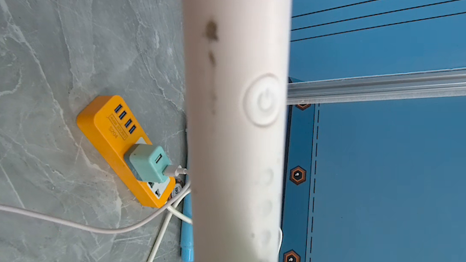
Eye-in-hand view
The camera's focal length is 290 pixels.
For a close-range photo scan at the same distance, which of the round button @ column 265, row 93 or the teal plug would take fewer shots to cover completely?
the round button
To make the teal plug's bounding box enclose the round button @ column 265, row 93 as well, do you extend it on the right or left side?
right
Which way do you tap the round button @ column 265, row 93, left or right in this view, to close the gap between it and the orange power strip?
left
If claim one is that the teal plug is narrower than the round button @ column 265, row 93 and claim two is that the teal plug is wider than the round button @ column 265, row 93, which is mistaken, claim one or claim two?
claim one
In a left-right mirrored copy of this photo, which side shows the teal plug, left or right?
right
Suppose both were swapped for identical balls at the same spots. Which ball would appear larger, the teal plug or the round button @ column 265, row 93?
the round button
